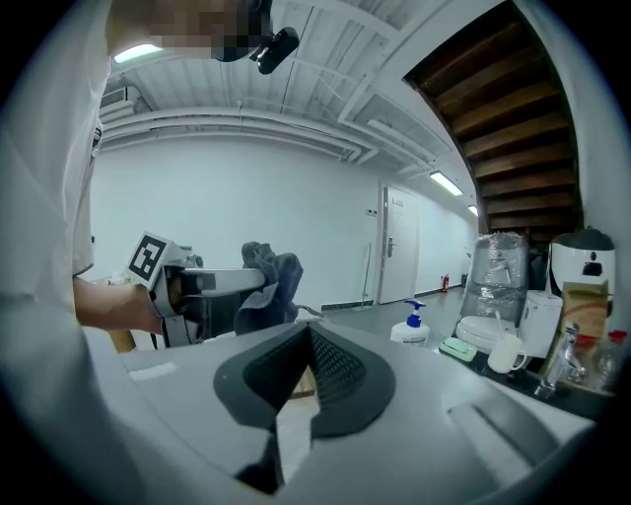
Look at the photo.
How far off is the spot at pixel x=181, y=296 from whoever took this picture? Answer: 0.5 ft
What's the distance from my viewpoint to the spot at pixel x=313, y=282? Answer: 6.3 ft
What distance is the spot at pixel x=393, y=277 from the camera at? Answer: 7.7 ft
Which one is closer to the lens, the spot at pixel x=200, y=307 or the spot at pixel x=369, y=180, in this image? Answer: The spot at pixel x=200, y=307
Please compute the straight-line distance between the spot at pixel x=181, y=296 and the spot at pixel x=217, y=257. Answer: 5.6 ft
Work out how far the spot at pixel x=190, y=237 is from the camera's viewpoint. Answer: 4.8 ft
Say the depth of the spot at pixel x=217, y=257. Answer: 5.1 ft
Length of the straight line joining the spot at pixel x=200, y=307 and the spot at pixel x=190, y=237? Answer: 6.0 ft
